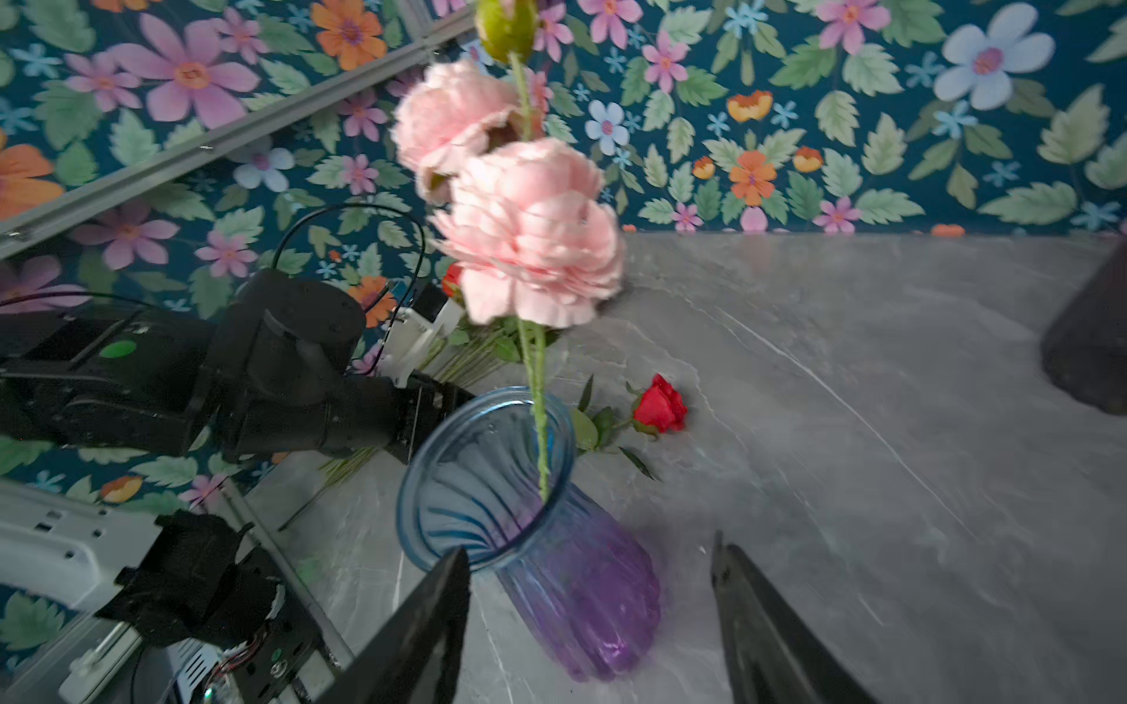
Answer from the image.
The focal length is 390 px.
**Let's figure out how wide the red rose at pixel (659, 412) is. Use mm. Roughly is fine.**
50

**I'd like the distance from the camera to the vase at pixel (526, 534). Use mm. Roughly is fine.**
170

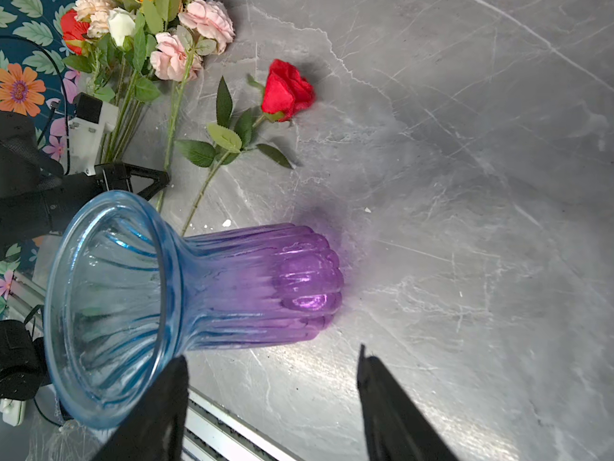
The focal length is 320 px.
**I'd like the distance from the camera to the red rose at pixel (289, 94). Use mm. Roughly is fine.**
311

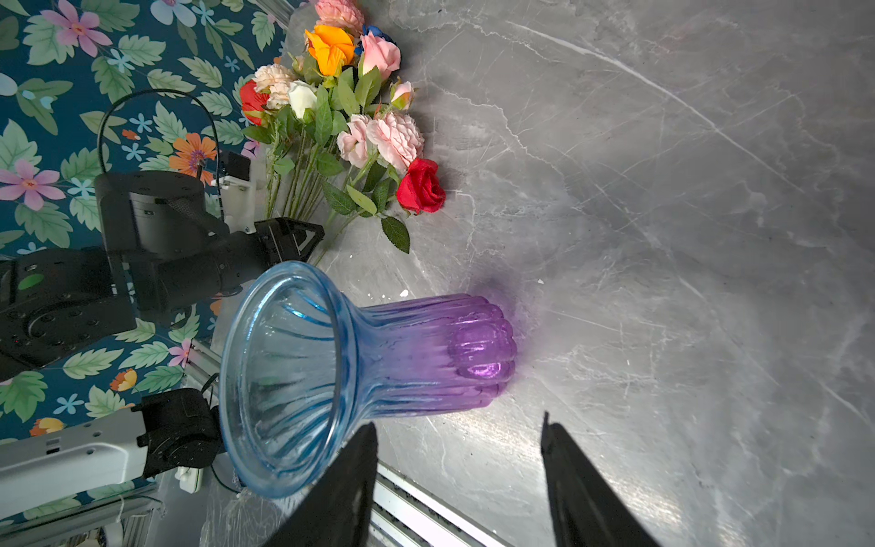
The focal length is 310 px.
**I'd like the distance from the camera to the vase at pixel (326, 363). Use mm. Roughly is fine.**
196

